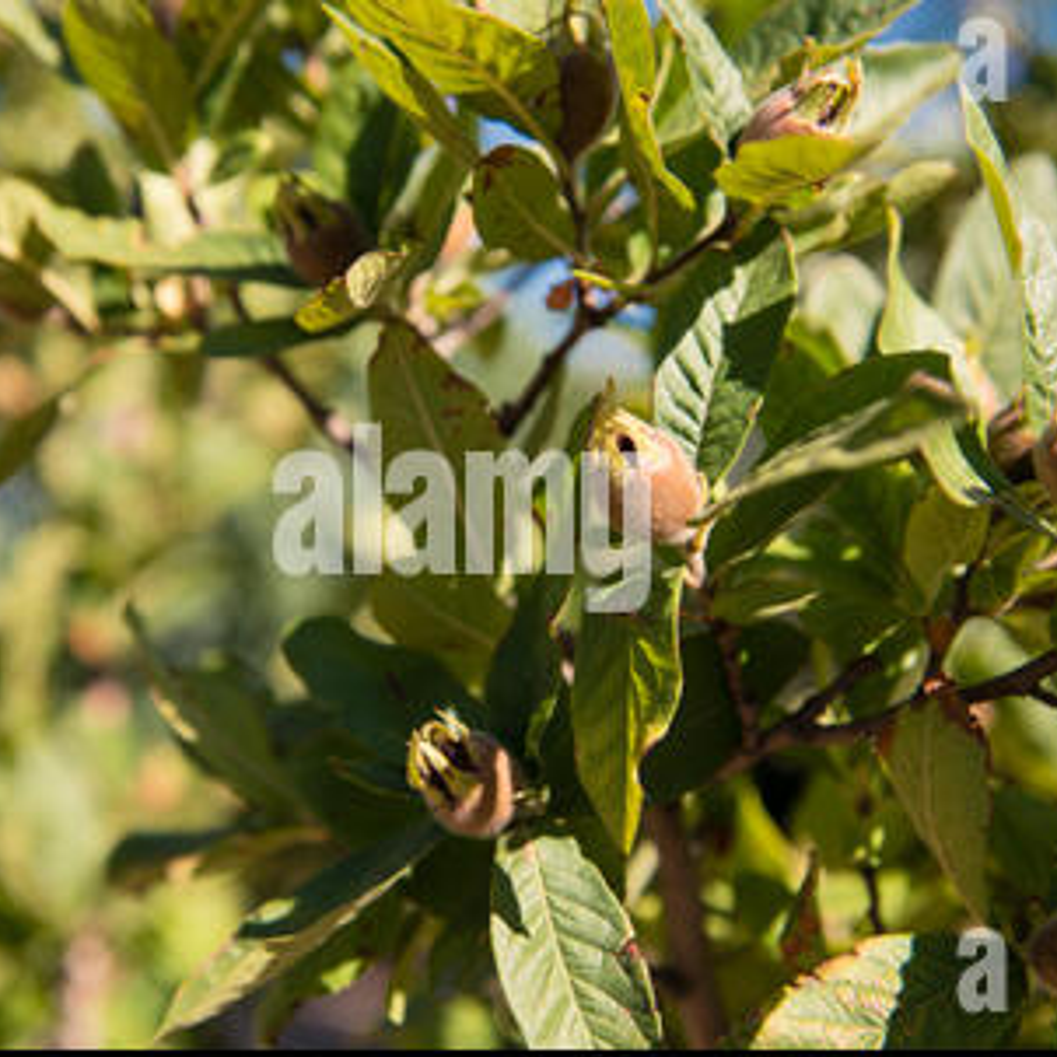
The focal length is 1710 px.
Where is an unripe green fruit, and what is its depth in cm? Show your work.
Pixel: (649, 470)
Endpoints: (600, 414), (694, 530)
Size in the image = √((694 − 600)² + (530 − 414)²) = 149 px
Actual size ≈ 3.2 cm
Depth = focal length × actual size / size in the image = 1710 × 3.2 / 149 = 36.7 cm
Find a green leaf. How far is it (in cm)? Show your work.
Pixel: (1030, 274)
Endpoints: (964, 89), (1044, 418)
Size in the image = √((1044 − 964)² + (418 − 89)²) = 339 px
Actual size ≈ 7.6 cm
Depth = focal length × actual size / size in the image = 1710 × 7.6 / 339 = 38.3 cm
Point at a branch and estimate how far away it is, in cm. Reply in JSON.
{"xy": [883, 719], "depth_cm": 40.3}
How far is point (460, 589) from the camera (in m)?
0.432
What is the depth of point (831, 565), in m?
0.426
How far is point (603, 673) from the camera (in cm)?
36.3
